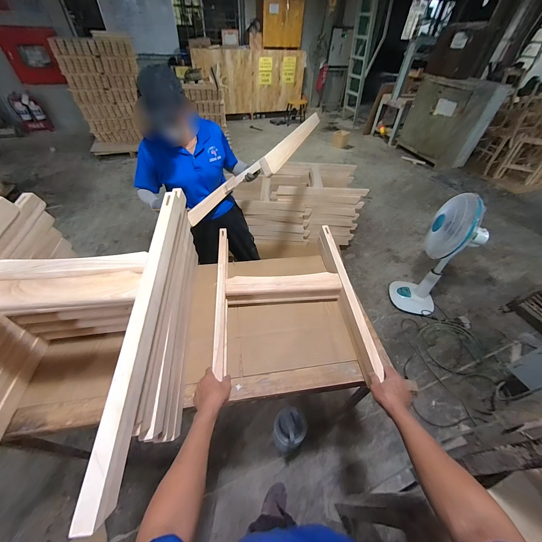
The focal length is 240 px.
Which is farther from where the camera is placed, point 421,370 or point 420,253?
point 420,253

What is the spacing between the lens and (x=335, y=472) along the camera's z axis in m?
1.201

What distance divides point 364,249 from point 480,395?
54.65 inches

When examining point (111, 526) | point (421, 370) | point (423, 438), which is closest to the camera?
point (423, 438)

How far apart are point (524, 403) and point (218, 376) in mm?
1003

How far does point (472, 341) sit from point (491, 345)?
110 millimetres

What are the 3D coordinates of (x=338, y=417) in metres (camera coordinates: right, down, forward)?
(0.371, 0.806, 1.306)

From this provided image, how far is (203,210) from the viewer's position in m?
1.186

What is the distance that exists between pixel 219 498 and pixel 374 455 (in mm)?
804

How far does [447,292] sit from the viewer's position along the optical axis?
2079mm

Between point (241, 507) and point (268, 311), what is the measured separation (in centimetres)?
98.1

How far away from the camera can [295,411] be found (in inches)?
43.76

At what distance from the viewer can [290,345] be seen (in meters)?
0.855

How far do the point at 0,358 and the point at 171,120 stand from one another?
3.202 feet

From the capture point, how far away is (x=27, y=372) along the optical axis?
726 mm

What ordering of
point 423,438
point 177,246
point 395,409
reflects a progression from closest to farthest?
point 423,438, point 395,409, point 177,246

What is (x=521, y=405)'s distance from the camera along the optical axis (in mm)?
797

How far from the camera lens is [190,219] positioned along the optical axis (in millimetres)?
1118

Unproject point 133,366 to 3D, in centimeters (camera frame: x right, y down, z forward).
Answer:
(-25.0, 17.3, 42.7)

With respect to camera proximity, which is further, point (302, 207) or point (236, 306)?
point (302, 207)

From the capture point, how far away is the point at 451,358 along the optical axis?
156.6 centimetres

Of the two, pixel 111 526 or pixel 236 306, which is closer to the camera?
pixel 236 306

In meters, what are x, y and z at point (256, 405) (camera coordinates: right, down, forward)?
(-0.086, 0.773, 1.364)
